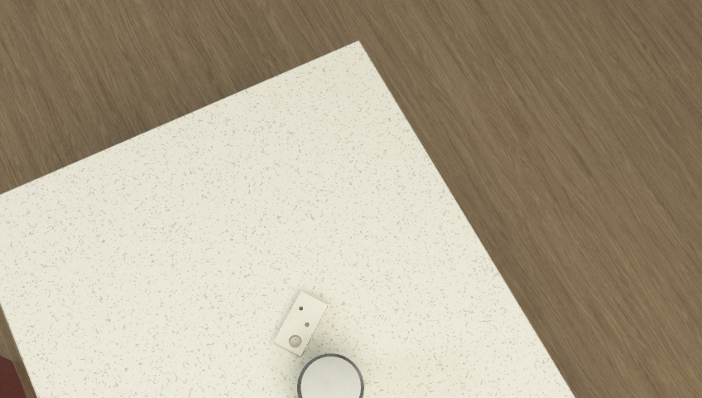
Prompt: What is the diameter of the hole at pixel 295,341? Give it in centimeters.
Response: 1.6

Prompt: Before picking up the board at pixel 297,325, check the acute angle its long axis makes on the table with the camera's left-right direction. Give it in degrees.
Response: 63

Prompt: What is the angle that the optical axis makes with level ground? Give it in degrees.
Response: 69

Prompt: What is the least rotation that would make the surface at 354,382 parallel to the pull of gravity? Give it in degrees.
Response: 90

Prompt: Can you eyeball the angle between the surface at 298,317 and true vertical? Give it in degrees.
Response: 90

